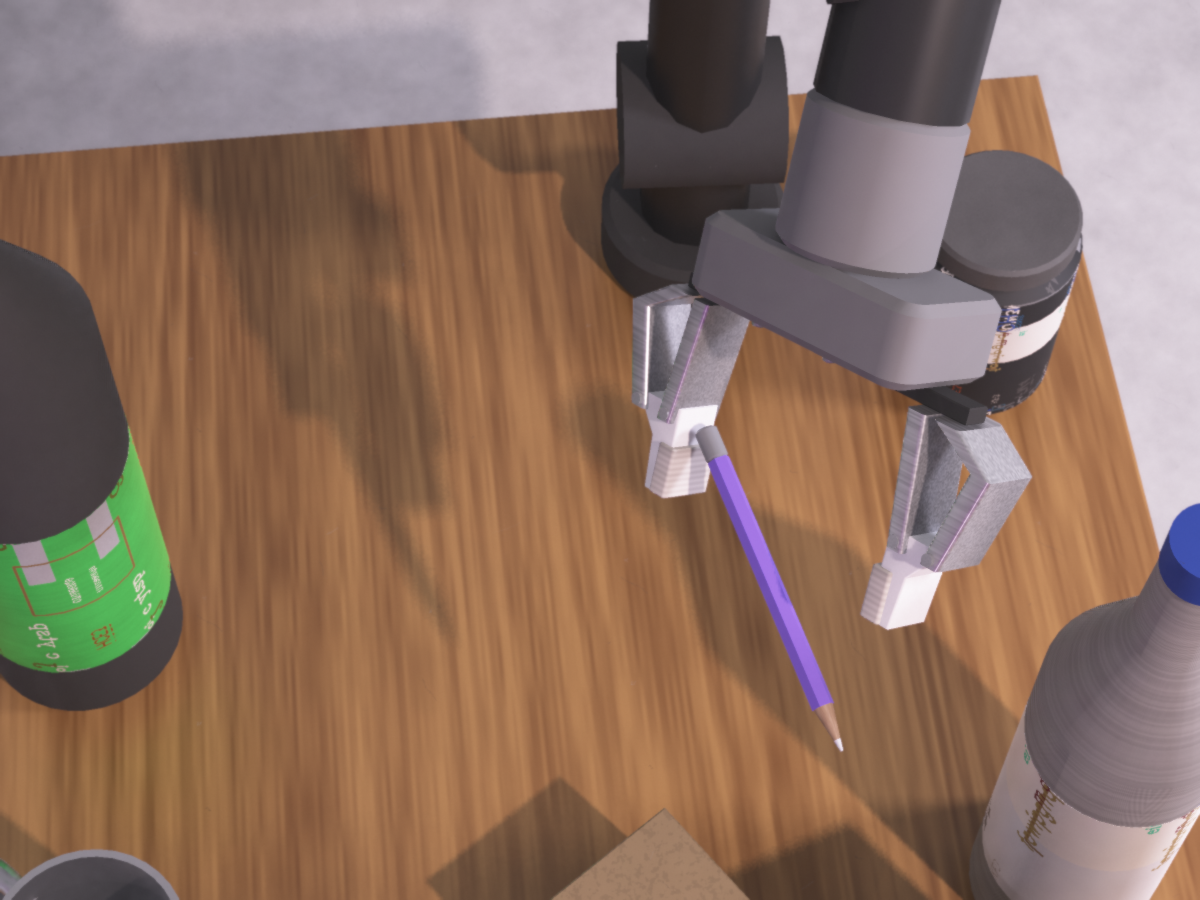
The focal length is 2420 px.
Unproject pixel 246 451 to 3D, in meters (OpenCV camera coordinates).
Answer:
(-0.168, 0.001, 1.149)

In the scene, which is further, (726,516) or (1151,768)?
(726,516)

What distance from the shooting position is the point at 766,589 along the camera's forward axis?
0.857 m

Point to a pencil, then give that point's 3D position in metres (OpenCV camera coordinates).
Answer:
(768, 579), at (0.060, 0.046, 0.857)

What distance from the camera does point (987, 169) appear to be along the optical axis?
1090mm

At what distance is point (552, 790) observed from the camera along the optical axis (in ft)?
3.484

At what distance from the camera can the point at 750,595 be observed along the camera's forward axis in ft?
3.649

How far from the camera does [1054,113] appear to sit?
218.1 centimetres

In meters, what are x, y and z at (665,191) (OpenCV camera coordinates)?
(0.031, -0.122, 1.142)

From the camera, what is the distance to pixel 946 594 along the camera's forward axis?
1.113m

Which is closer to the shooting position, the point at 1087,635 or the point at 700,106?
the point at 1087,635

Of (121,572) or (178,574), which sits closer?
(121,572)

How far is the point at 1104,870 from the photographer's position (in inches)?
36.74

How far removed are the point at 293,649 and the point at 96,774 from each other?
4.06 inches

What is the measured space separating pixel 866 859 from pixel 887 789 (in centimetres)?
3.4

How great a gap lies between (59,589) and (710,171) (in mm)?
350

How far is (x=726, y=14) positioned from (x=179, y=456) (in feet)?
1.115

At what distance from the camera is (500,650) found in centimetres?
109.7
